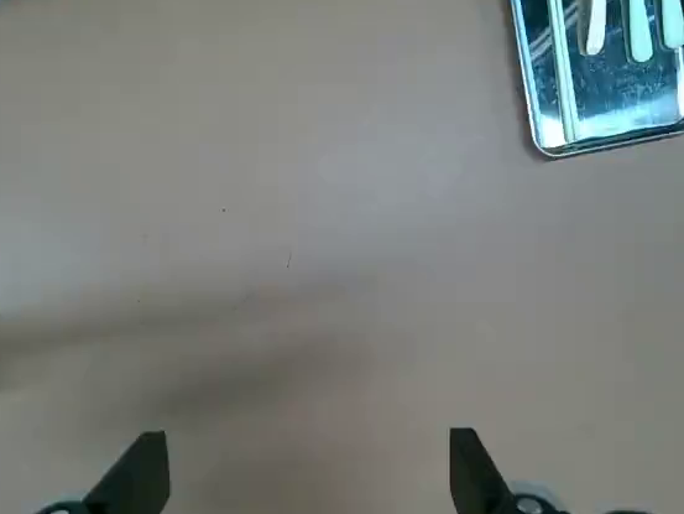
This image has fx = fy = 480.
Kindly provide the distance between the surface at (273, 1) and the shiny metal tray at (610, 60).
0.394 metres
